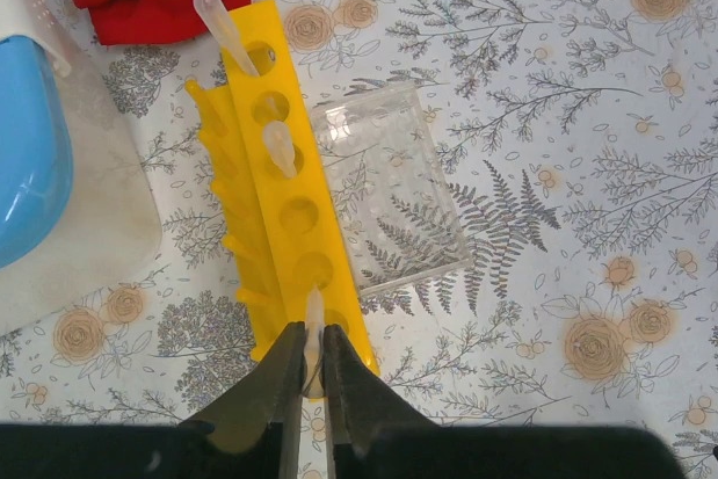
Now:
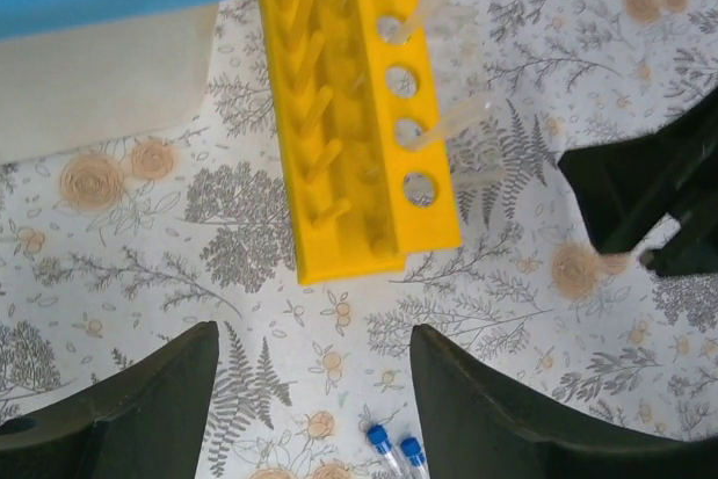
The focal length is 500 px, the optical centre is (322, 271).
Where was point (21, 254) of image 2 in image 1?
[30, 407]
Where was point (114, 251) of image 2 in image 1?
[102, 393]
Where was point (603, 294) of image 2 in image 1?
[639, 366]
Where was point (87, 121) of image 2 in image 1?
[46, 298]
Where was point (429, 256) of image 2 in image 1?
[408, 356]
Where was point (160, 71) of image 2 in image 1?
[72, 261]
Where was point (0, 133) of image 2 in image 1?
out of view
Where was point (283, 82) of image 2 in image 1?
[227, 209]
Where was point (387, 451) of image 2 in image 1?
out of view
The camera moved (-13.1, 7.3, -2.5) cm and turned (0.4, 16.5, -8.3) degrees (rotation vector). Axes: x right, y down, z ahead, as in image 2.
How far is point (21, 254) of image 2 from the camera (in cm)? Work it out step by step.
Same point in image 1: (30, 407)
Lens distortion: small
Corrected for the turn = (30, 407) rotated by (-0.4, -16.5, 8.3) degrees = (-235, 380)
Parallax in x = -235 − 21 = -256 px
Pixels from centre = -235 − 322 = -557 px
Depth = (focal length × move right − pixels from centre × move ahead) ÷ parallax = (500 × (-13.1) − (-557) × (-2.5)) ÷ (-256) = (-6550 − 1392.5) ÷ (-256) = -7942.5 ÷ (-256) = 31.0 cm
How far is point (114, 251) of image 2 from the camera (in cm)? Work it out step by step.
Same point in image 1: (102, 393)
Lens distortion: small
Corrected for the turn = (102, 393) rotated by (-0.4, -16.5, 8.3) degrees = (-122, 370)
Parallax in x = -122 − 114 = -236 px
Pixels from centre = -122 − 322 = -444 px
Depth = (focal length × move right − pixels from centre × move ahead) ÷ parallax = (500 × (-13.1) − (-444) × (-2.5)) ÷ (-236) = (-6550 − 1110) ÷ (-236) = -7660 ÷ (-236) = 32.5 cm
